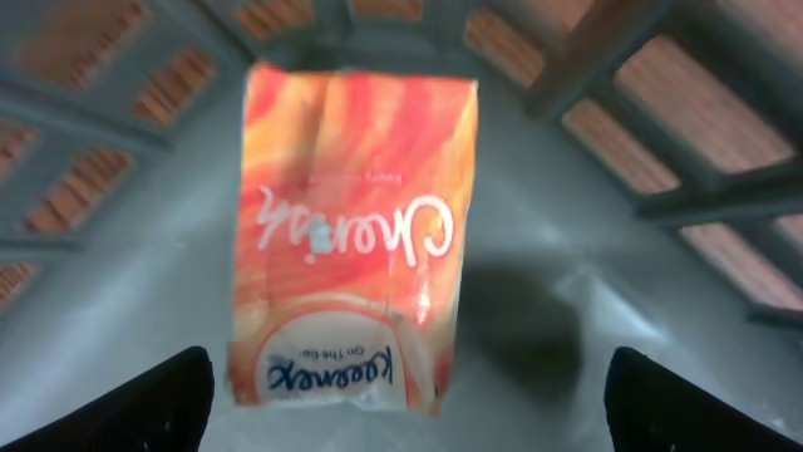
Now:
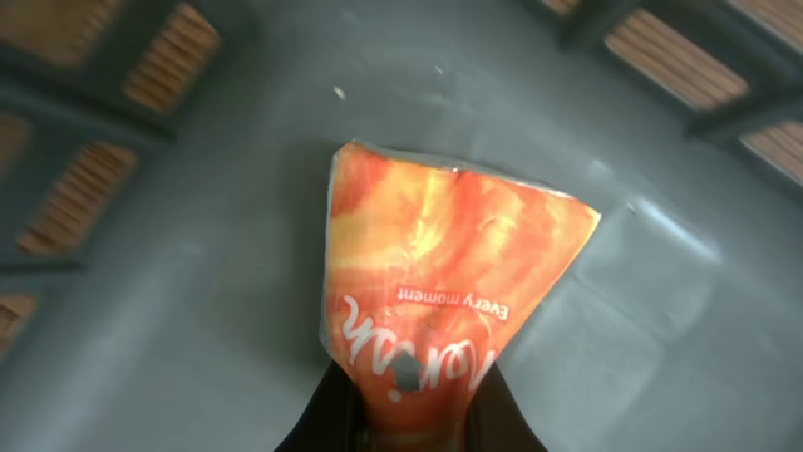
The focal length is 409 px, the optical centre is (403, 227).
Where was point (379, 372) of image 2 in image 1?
moved
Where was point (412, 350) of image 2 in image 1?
moved
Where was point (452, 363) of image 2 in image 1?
moved
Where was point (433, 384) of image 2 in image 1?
moved
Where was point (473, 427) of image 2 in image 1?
on the gripper
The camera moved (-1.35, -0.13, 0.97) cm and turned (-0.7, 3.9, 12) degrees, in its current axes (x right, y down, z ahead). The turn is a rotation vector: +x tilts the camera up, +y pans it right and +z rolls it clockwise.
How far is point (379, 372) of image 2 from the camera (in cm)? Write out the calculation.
In image 1: it moved, so can't triangulate
Estimated depth ~ 7.2 cm
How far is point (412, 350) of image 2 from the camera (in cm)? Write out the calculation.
In image 1: it moved, so can't triangulate
Estimated depth ~ 7.3 cm
